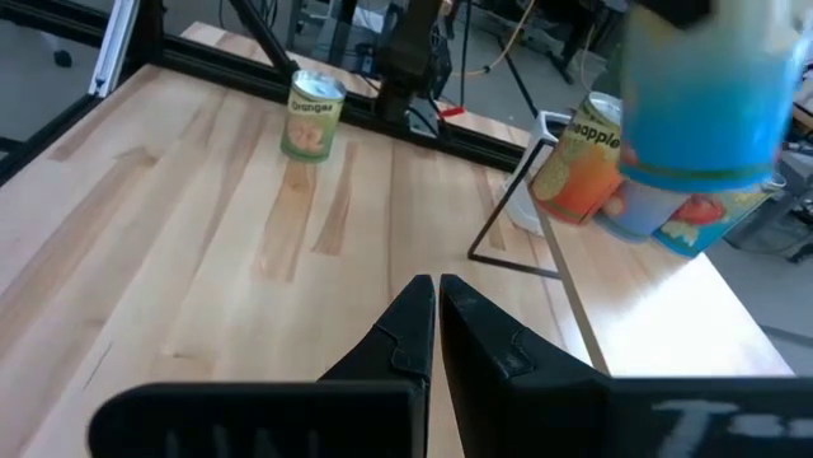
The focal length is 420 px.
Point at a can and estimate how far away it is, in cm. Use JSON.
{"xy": [318, 89], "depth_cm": 50.1}
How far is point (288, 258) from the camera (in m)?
0.430
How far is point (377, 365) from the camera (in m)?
0.063
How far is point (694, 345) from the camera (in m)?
0.317
